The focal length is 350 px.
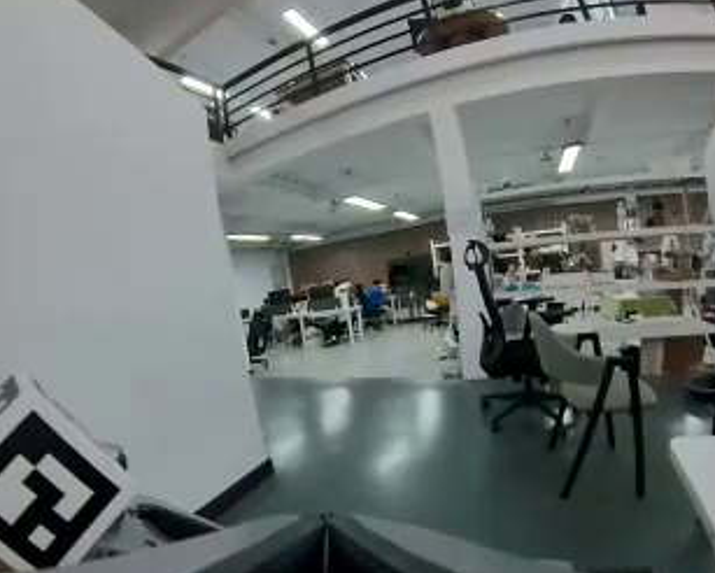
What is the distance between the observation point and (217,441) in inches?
54.42

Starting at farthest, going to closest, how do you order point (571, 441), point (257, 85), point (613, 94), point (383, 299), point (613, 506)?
point (383, 299) → point (257, 85) → point (613, 94) → point (571, 441) → point (613, 506)

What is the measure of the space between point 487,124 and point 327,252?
146.26 inches

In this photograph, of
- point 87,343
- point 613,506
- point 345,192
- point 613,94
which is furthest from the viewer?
point 345,192

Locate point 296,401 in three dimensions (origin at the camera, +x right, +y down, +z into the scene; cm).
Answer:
(-52.8, 101.1, 293.5)

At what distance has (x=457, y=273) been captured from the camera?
2.83 metres

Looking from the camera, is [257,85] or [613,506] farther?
[257,85]

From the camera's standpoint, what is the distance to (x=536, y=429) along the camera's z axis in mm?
1826

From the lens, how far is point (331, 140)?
3.12 metres

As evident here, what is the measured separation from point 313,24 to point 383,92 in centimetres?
347.2

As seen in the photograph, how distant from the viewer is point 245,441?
1552mm

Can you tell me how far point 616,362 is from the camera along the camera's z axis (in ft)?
3.67

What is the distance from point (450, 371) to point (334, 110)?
259.2 centimetres

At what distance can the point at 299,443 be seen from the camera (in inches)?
82.09

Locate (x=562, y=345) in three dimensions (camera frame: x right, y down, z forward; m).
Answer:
(0.797, 0.209, 1.261)

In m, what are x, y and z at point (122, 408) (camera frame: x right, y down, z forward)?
(-0.798, 0.397, 0.988)

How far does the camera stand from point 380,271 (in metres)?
6.15

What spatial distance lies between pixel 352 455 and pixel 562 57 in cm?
317.8

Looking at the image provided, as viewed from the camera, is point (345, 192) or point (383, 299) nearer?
point (345, 192)

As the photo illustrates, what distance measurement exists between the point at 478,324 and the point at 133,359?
8.106 ft

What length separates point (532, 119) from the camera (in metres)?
3.16

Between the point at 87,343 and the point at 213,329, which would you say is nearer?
the point at 87,343

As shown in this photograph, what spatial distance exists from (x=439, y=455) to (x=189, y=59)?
6.78m
